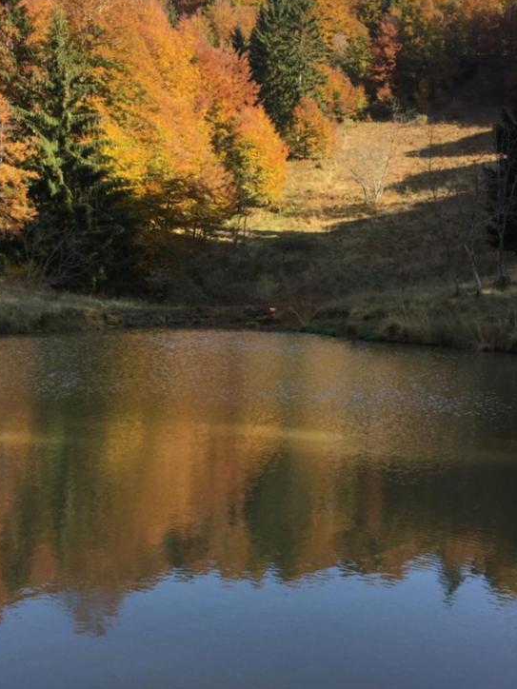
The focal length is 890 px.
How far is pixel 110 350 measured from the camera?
22.2 m

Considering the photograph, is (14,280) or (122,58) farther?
(122,58)

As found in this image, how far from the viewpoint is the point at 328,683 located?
5.01 meters

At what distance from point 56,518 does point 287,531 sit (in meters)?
2.10

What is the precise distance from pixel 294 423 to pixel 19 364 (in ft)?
24.3

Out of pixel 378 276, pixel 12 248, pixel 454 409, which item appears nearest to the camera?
pixel 454 409

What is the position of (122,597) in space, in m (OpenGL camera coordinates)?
(-0.96, -1.79, -6.15)

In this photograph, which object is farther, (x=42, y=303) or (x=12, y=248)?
(x=12, y=248)

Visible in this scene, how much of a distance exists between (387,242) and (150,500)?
39054mm

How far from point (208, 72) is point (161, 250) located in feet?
71.2

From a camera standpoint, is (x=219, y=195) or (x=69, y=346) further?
(x=219, y=195)

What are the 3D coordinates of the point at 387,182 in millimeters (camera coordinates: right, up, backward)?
(8085, 10230, -57031)

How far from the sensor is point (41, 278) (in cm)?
3425

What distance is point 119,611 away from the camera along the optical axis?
19.4 feet

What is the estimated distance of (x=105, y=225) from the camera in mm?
35753

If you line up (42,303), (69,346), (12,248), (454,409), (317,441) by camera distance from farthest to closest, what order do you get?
(12,248)
(42,303)
(69,346)
(454,409)
(317,441)

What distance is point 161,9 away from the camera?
64.1 m

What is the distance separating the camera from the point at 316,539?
7.87 metres

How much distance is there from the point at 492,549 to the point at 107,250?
29.6 m

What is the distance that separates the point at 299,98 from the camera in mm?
67692

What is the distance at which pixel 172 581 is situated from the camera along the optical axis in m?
6.54

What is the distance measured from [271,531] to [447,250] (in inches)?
1347

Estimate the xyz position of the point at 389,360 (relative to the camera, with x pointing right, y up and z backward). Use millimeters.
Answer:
(3345, -413, -22829)
